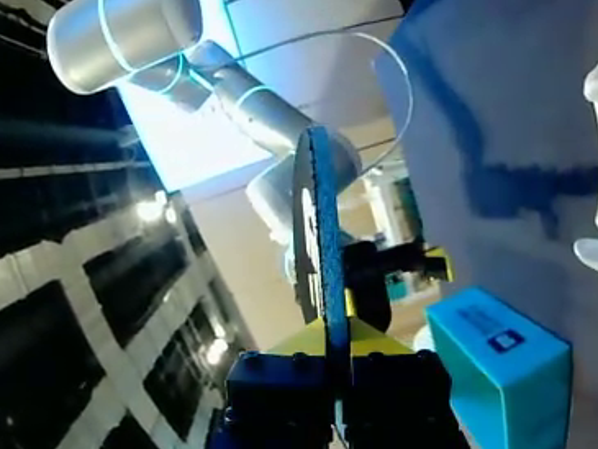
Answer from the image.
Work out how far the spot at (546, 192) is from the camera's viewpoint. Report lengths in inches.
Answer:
Estimated at 15.3 inches.
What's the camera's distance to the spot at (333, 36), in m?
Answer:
That's 1.954 meters.
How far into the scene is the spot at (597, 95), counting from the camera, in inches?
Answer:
It's 6.0 inches away.
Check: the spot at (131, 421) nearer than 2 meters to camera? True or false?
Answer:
false
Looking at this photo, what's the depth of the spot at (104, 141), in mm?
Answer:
About 4517 millimeters from the camera.
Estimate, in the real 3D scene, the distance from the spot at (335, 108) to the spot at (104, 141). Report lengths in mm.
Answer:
I get 4016 millimeters.
